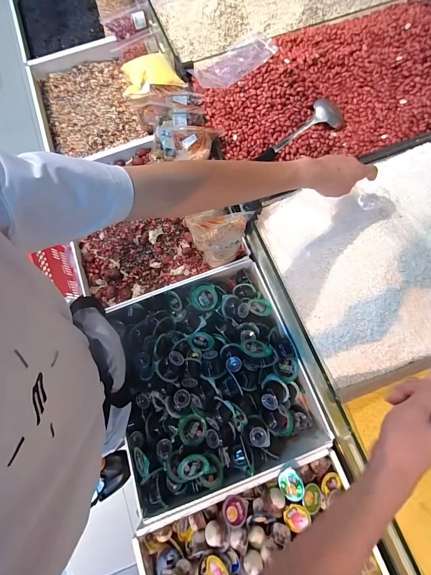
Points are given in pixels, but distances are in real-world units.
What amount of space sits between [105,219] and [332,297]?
42.7 centimetres

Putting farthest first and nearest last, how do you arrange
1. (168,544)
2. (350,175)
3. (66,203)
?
(168,544) → (350,175) → (66,203)

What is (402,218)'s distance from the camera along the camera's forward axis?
0.540 meters

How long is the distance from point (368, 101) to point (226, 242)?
0.466m

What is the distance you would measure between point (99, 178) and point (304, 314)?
0.446 metres

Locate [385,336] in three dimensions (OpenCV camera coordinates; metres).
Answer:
(0.301, 0.080, 0.533)

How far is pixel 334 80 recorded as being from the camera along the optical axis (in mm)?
631

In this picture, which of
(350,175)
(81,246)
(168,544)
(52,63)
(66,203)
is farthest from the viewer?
(52,63)

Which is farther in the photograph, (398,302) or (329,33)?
(329,33)

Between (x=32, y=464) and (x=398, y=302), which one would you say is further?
(x=398, y=302)

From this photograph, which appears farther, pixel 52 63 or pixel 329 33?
pixel 52 63

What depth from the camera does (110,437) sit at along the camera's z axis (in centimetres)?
49.4

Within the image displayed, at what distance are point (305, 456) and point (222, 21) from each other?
105.3 centimetres

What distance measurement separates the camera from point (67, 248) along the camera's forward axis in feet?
4.569

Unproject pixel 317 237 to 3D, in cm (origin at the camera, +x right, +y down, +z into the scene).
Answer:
(19.9, -10.5, 56.0)

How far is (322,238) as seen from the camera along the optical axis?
55.4 centimetres

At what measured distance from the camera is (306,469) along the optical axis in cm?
60.6

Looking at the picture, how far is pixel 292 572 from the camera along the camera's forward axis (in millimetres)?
282

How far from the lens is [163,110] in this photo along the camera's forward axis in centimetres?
63.5

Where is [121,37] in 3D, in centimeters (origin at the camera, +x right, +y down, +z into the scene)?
(-28.1, -74.9, 75.1)

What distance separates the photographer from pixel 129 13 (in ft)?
2.316

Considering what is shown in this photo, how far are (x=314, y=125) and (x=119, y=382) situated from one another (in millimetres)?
655

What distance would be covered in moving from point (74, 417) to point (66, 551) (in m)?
0.110
